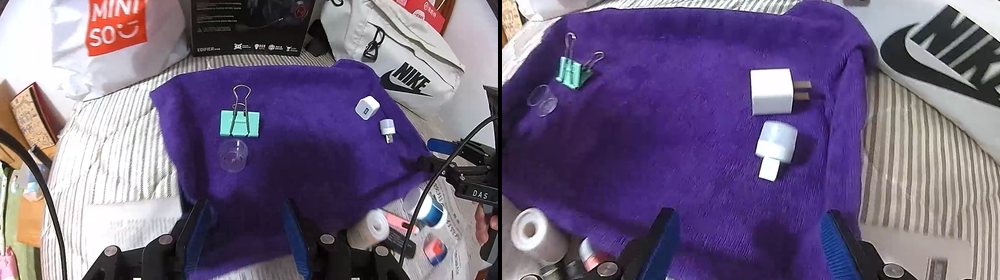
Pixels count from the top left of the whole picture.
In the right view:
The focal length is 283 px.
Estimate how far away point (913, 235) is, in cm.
15.3
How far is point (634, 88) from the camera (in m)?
0.233
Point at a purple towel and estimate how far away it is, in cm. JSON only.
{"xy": [672, 123], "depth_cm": 20.9}
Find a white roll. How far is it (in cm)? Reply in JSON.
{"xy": [533, 236], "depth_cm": 12.8}
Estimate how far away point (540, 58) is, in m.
0.243
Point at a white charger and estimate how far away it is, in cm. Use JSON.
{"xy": [771, 92], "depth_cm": 18.9}
